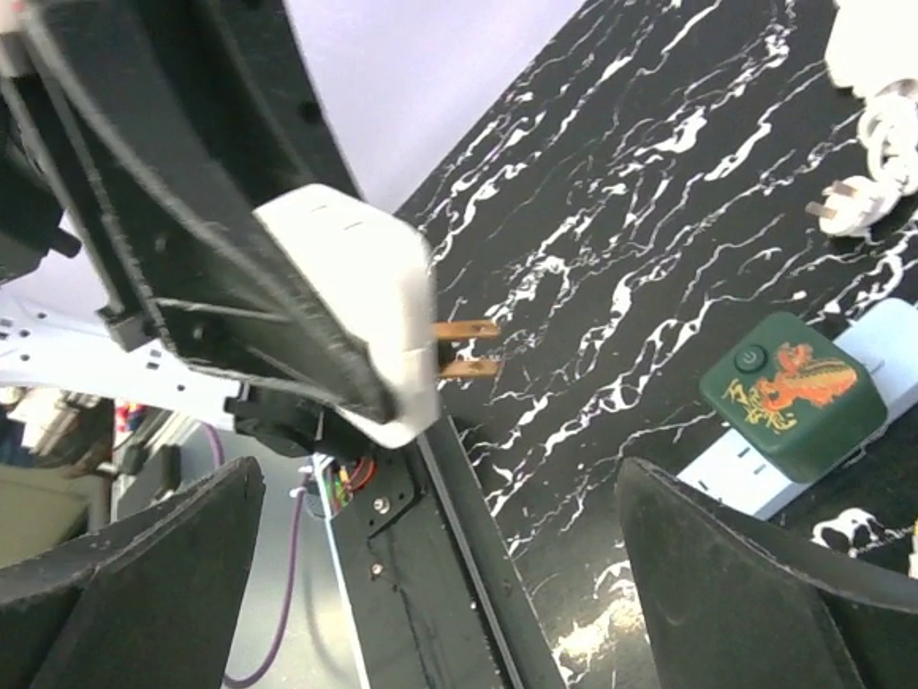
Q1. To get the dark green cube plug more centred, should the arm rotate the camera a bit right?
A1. Yes

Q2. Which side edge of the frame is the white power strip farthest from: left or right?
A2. Left

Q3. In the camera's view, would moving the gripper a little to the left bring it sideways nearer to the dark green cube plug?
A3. No

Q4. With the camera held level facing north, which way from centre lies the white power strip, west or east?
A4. East

